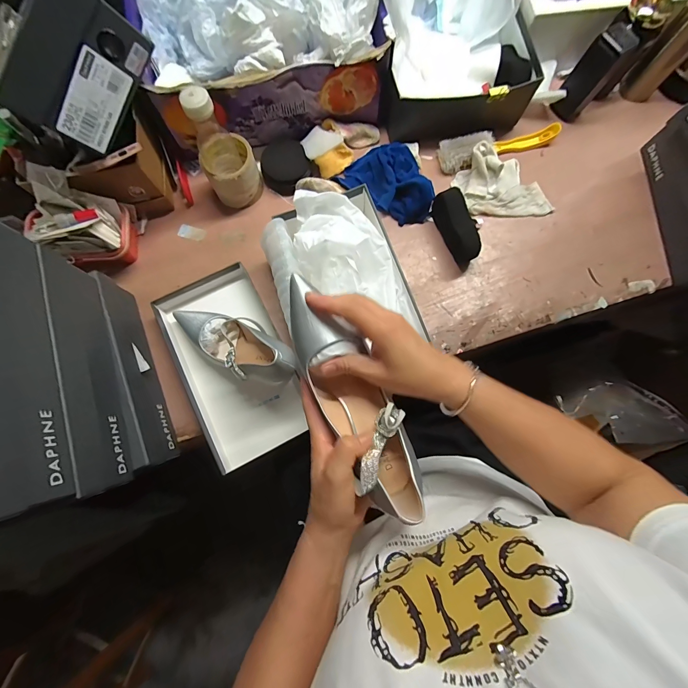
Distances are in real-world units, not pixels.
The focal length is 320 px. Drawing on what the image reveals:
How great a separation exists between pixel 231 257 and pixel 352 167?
11.27 inches

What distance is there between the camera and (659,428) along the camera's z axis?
2.636ft

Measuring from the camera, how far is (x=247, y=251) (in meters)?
0.597

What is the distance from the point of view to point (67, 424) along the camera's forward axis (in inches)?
13.42

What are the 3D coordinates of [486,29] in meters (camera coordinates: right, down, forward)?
(0.257, -0.569, 0.582)

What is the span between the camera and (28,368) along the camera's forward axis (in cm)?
31.9

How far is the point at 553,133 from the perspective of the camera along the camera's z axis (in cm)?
60.7

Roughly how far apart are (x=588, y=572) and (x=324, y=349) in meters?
0.245

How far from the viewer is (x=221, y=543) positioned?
3.857 ft

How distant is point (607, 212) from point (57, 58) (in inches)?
32.88

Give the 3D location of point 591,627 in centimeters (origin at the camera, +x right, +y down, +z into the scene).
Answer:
(13.6, 15.6, 17.7)

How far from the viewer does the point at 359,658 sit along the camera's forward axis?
0.210m

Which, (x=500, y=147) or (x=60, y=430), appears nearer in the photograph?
(x=60, y=430)

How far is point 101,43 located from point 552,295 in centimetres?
71.9

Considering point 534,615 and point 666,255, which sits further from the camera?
point 666,255

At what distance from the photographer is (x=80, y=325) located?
16.11 inches

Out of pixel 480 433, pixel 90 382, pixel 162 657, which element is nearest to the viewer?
pixel 480 433

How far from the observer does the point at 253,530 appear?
1239 millimetres

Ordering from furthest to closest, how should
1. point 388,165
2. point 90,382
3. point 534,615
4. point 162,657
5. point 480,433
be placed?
point 162,657, point 388,165, point 90,382, point 480,433, point 534,615

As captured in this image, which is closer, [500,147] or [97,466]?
[97,466]

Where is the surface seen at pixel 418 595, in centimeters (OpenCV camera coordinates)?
(5.4, 18.2, 23.3)

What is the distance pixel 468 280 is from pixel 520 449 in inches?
13.70

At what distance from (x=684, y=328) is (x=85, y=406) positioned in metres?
1.239
